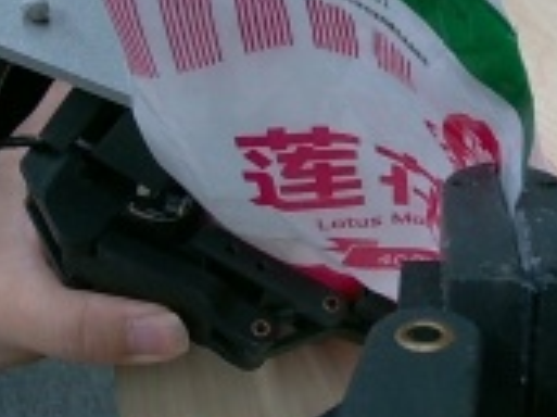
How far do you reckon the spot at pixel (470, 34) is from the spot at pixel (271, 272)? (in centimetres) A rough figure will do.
About 12 centimetres, straight-line.
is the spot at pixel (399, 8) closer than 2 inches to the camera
no
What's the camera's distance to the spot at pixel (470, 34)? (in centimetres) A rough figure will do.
Around 10 centimetres.
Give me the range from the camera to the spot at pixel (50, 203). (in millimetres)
203 millimetres, roughly.
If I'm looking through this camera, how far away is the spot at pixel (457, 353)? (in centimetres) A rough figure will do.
Somewhere near 7 centimetres.
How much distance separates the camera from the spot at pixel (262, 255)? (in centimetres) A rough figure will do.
Estimated at 21 centimetres.
